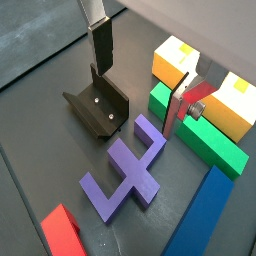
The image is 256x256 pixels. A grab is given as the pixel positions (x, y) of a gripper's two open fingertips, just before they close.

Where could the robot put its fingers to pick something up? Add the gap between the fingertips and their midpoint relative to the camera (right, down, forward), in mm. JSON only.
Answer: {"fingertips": [[134, 151], [159, 179]], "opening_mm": 63, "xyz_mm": [40, 53, 298]}

